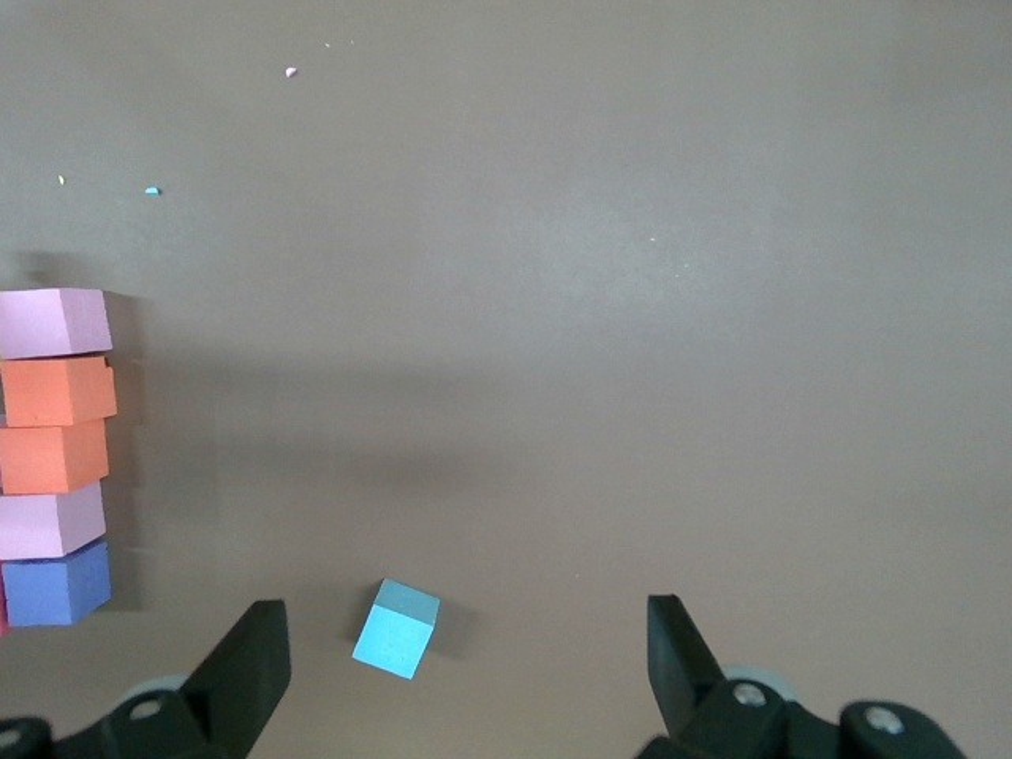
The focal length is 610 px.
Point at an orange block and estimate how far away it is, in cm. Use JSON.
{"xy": [48, 391], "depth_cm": 53.9}
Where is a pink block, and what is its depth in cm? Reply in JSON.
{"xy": [40, 525], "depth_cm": 55.2}
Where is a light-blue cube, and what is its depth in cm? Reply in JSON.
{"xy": [399, 628], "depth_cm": 57.3}
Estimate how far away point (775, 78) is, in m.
0.573
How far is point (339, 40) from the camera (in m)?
0.565
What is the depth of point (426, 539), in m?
0.622
